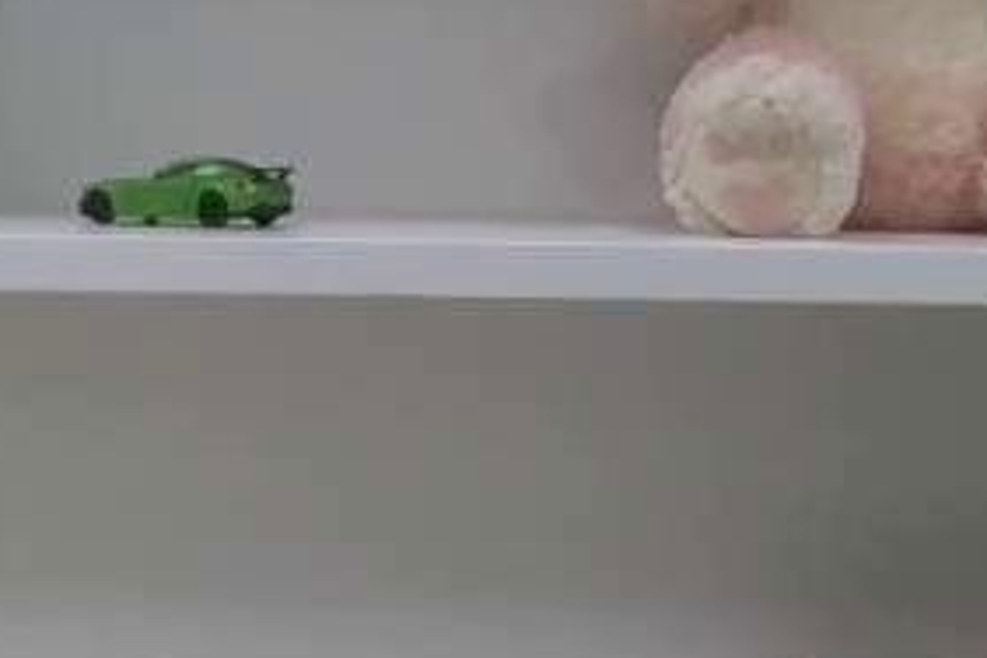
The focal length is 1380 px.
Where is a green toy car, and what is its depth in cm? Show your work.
Position in the image: (190, 190)
Endpoints: (82, 194), (295, 194)
Size in the image = 295 − 82 = 213 px
True size ≈ 8.0 cm
Depth = focal length × true size / size in the image = 1380 × 8.0 / 213 = 51.8 cm
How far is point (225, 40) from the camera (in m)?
0.657
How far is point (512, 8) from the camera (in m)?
0.652
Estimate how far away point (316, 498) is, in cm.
69.5
